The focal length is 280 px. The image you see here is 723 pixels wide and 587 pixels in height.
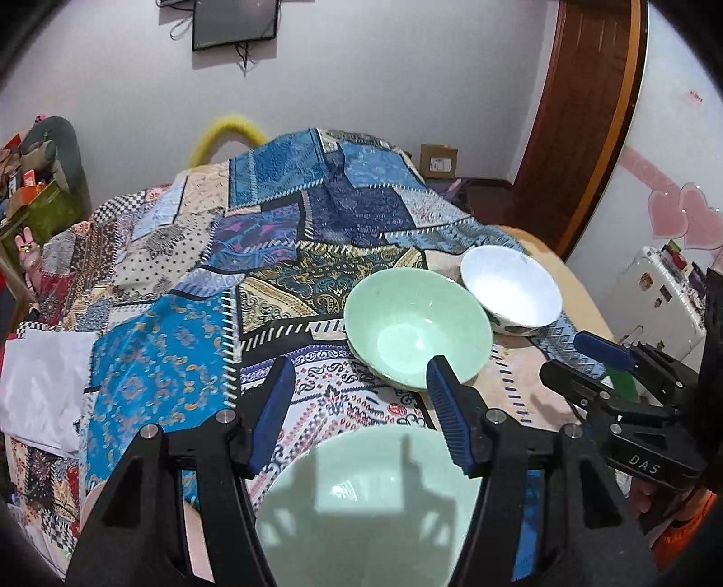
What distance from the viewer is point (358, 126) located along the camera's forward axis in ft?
4.524

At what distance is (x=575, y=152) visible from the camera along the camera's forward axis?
1.306 metres

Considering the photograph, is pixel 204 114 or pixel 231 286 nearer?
pixel 231 286

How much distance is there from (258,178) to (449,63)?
1461 millimetres

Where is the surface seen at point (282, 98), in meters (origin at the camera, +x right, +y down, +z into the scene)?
(-0.405, -0.980, 1.116)

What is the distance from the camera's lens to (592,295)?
1022mm

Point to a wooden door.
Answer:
[583, 113]

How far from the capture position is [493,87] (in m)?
1.372

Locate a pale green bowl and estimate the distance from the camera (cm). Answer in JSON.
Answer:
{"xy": [418, 331], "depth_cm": 30.1}

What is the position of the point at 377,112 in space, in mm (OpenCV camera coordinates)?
(82, -1024, 1348)

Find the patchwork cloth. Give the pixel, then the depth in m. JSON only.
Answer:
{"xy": [180, 361], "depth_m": 0.253}

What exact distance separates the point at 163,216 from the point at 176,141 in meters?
0.932

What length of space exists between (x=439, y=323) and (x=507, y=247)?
0.553ft

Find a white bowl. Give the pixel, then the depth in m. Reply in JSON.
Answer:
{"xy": [511, 289], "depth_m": 0.351}

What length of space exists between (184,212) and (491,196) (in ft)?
6.999

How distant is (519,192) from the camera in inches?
76.60

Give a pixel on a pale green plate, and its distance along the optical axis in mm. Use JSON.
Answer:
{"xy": [374, 491], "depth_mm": 173}

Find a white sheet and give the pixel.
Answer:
[41,388]

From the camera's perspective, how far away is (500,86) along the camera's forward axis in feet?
4.496

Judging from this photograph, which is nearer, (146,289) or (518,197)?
(146,289)

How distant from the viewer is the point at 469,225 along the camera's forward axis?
1.620 ft

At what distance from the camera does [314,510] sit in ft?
0.513
